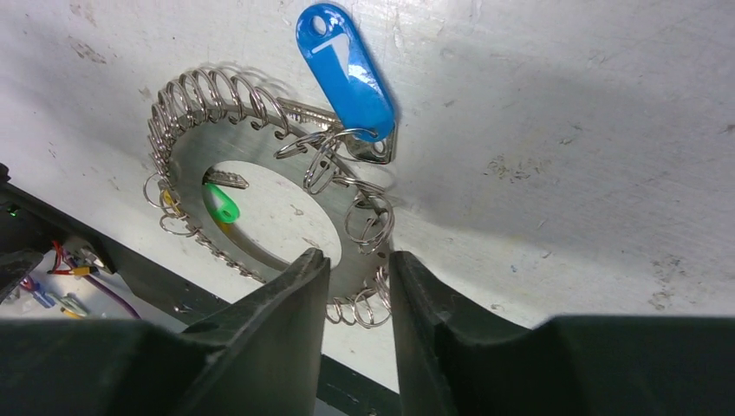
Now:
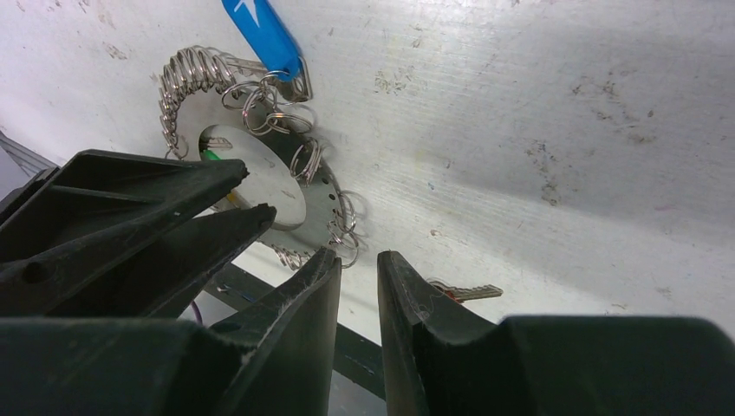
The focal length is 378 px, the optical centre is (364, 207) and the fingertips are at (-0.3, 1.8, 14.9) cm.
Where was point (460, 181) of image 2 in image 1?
[554, 271]
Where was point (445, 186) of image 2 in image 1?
[532, 272]
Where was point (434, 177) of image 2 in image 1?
[522, 262]
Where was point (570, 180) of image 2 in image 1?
[692, 294]
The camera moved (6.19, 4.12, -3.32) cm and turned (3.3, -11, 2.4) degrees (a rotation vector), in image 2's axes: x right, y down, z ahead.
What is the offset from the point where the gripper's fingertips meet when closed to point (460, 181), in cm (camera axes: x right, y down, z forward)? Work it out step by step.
Match in image 1: (554, 271)
Lens distortion: small
With the camera's turn undone = (554, 271) rotated by (-3.3, 11, -2.4) degrees = (663, 293)
Shift in x = 663 - 460 = 203 px
Pixels from centre = 663 - 364 = 299 px
Depth = (focal length * move right - pixels from centre * move ahead) / shift = (378 * 6.19 - 299 * (-3.32)) / 203 = (2339.82 - (-992.68)) / 203 = 3332.5 / 203 = 16.4 cm
Right of the camera = (x - centre x) * depth / focal length = (460 - 364) * 16.4 / 378 = 4.2 cm
Down from the camera = (y - centre y) * depth / focal length = (181 - 207) * 16.4 / 378 = -1.1 cm
From the fingertips = (right, down, depth) - fingertips = (4.2, -1.1, 16.4) - (-0.3, 1.8, 14.9) = (4.5, -2.9, 1.5) cm
Is that point where the fingertips would close? no
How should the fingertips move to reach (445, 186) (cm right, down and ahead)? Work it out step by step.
Match in image 1: (532, 272)
Lens distortion: small
With the camera's turn undone = (532, 272) rotated by (-3.3, 11, -2.4) degrees = (635, 294)
Shift in x = 635 - 445 = 190 px
Pixels from centre = 635 - 364 = 271 px
Depth = (focal length * move right - pixels from centre * move ahead) / shift = (378 * 6.19 - 271 * (-3.32)) / 190 = (2339.82 - (-899.72)) / 190 = 3239.54 / 190 = 17.1 cm
Right of the camera = (x - centre x) * depth / focal length = (445 - 364) * 17.1 / 378 = 3.7 cm
Down from the camera = (y - centre y) * depth / focal length = (186 - 207) * 17.1 / 378 = -1.0 cm
From the fingertips = (right, down, depth) - fingertips = (3.7, -1.0, 17.1) - (-0.3, 1.8, 14.9) = (4.0, -2.8, 2.2) cm
Is that point where the fingertips would close? no
